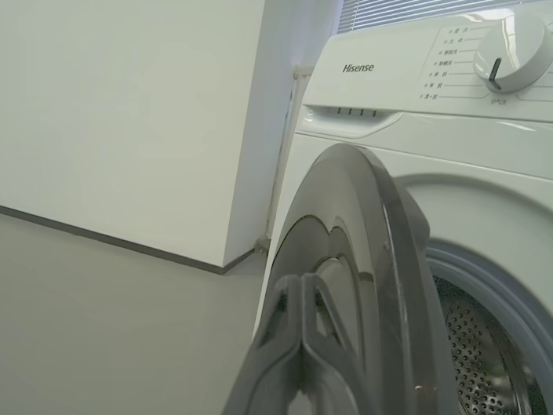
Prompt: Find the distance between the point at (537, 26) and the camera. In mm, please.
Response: 268 millimetres or so.

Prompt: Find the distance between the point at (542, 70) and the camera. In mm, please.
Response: 263 millimetres or so.

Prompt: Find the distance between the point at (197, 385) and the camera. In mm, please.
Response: 1020 millimetres or so.

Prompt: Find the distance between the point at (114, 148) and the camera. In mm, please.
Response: 1518 millimetres or so.

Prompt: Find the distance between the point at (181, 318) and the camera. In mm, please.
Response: 1326 millimetres or so.

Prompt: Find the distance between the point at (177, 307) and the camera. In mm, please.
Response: 1392 millimetres or so.

